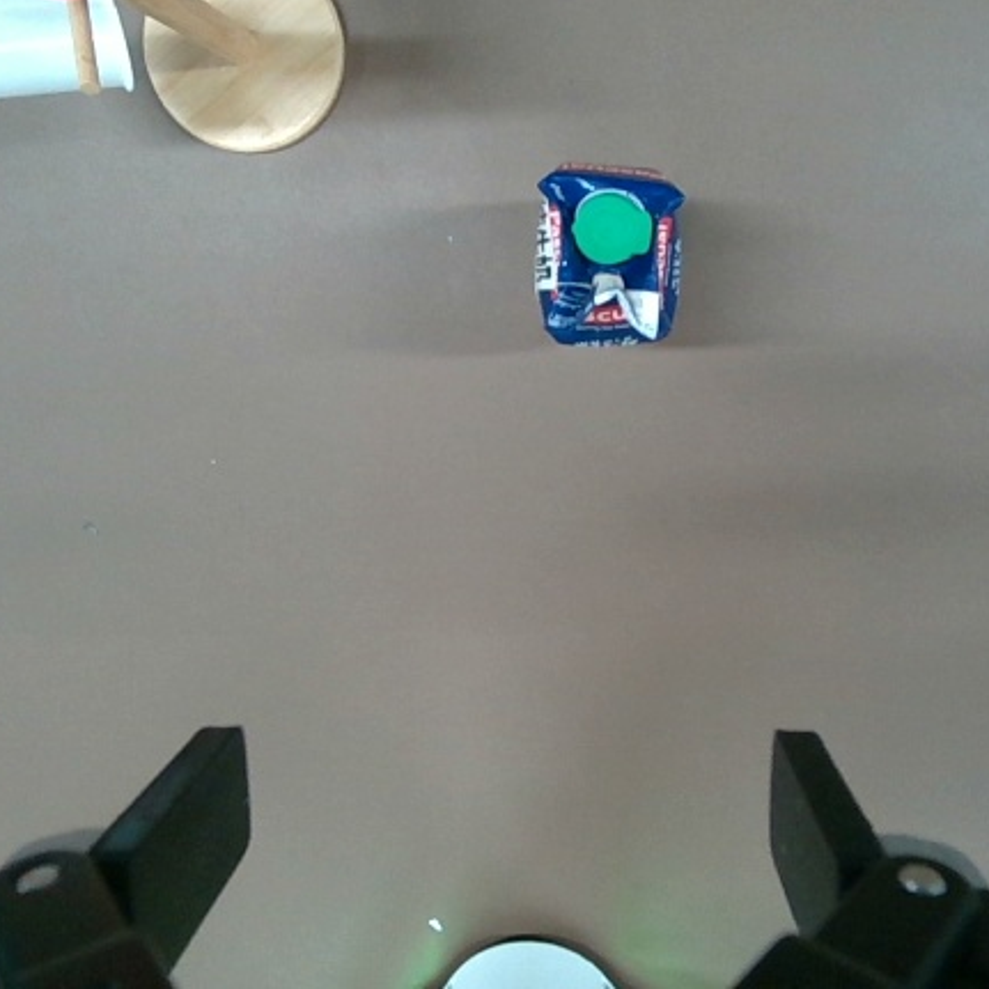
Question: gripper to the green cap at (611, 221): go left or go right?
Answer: right

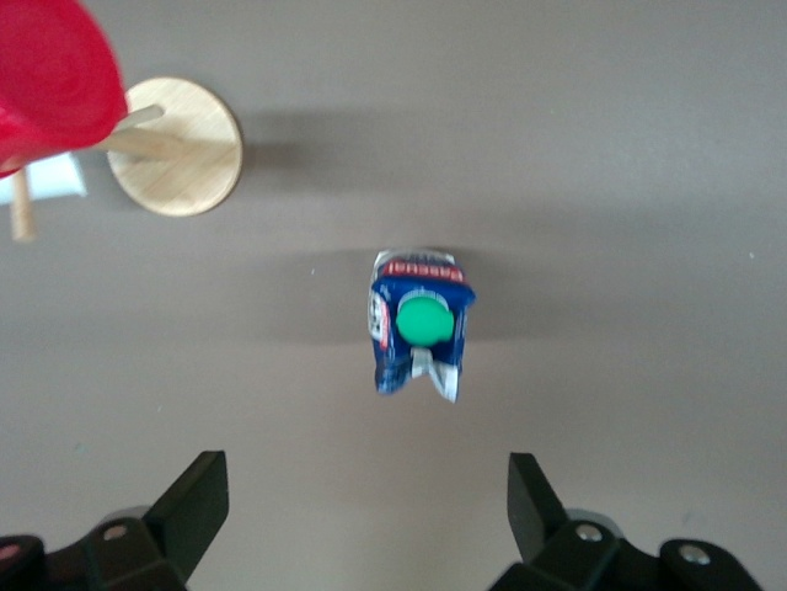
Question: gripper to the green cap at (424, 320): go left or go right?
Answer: right

